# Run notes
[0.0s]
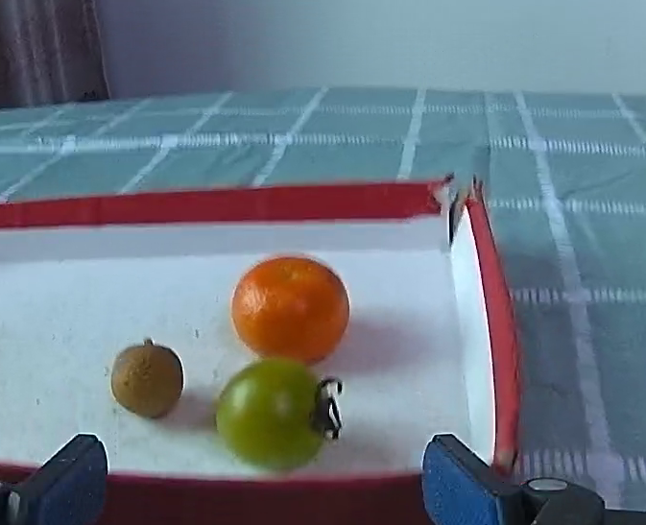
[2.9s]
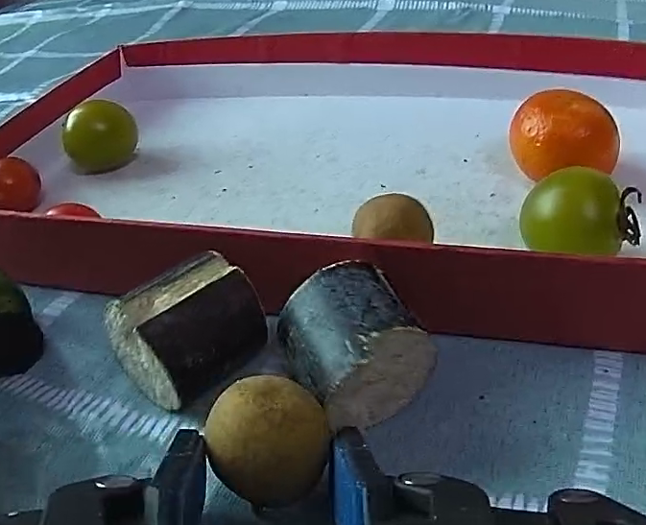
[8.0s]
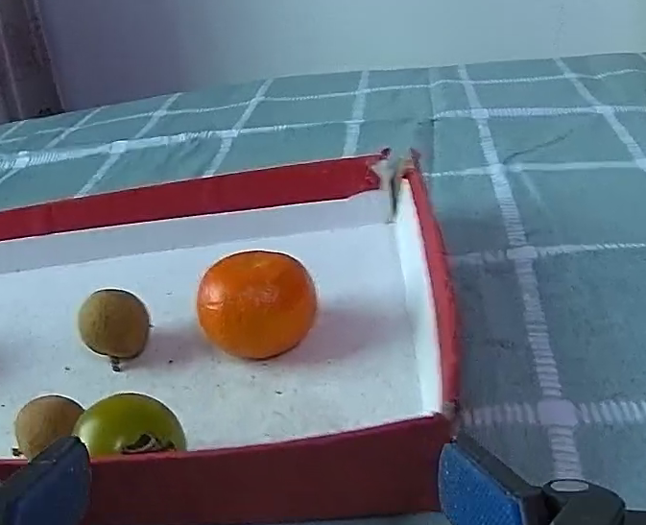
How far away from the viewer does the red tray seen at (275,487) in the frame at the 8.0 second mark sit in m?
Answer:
0.182 m.
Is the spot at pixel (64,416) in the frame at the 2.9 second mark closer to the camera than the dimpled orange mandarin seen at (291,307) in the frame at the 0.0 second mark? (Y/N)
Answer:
Y.
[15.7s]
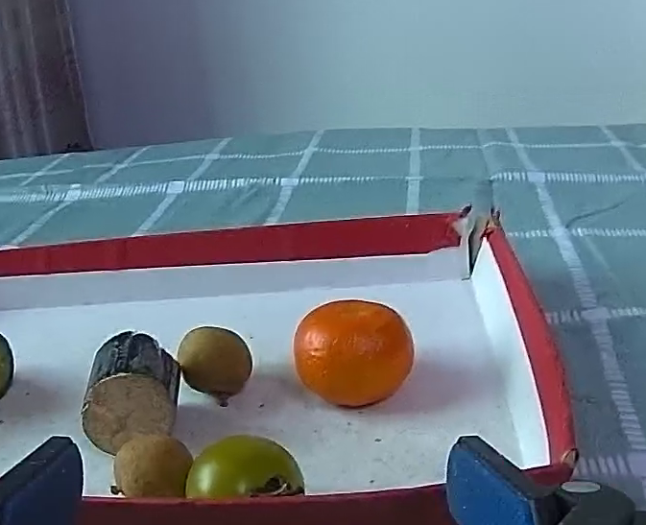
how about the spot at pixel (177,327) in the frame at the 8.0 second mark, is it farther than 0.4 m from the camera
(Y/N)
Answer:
N.
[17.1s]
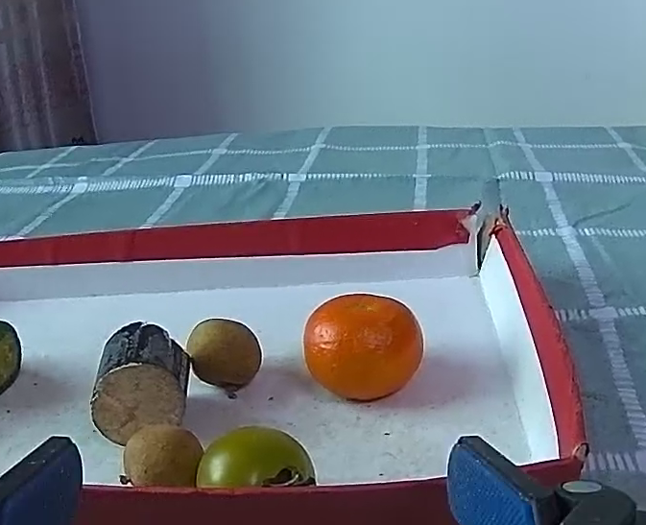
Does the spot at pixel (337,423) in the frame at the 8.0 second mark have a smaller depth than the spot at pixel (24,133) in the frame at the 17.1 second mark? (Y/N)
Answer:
Y.
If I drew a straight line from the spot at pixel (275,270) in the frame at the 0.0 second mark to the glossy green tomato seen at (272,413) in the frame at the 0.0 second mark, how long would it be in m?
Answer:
0.073 m.
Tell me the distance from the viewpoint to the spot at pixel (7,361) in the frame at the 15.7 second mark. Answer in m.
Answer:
0.285 m.
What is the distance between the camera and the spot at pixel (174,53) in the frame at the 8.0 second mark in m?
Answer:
1.270 m.
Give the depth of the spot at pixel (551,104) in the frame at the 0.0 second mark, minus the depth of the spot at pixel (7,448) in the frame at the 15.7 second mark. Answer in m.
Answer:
0.336 m.
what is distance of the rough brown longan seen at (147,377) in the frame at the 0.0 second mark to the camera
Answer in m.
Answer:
0.235 m.
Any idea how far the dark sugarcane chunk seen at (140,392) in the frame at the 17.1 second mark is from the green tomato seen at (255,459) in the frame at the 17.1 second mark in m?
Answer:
0.059 m.
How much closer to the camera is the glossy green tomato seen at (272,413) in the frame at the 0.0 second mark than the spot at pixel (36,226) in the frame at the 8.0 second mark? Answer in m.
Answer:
0.147 m.
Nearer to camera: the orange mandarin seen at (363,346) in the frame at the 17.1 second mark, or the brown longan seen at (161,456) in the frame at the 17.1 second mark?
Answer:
The brown longan.
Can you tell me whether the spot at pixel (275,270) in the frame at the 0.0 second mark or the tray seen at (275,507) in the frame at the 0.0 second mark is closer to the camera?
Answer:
The tray seen at (275,507) in the frame at the 0.0 second mark.
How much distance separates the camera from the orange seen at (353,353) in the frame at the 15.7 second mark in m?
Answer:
0.258 m.
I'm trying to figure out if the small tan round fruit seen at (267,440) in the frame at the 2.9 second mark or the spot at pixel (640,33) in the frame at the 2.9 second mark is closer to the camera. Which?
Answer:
The small tan round fruit seen at (267,440) in the frame at the 2.9 second mark.
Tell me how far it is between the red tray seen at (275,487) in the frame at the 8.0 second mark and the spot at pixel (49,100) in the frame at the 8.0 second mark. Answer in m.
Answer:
1.381 m.
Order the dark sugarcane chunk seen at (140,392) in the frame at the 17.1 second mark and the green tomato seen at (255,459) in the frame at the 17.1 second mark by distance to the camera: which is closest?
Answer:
The green tomato.
